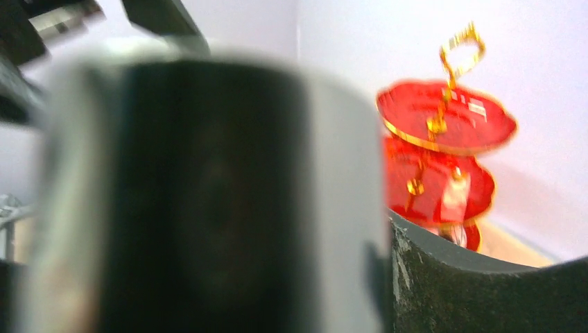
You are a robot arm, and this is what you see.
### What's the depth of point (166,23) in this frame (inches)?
Approx. 7.6 in

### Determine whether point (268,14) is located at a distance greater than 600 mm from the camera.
Yes

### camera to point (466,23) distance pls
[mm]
Approx. 477 mm

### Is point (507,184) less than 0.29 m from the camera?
No

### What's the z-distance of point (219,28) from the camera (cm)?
Approx. 69.3 cm

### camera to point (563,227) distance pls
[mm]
Approx. 471 mm

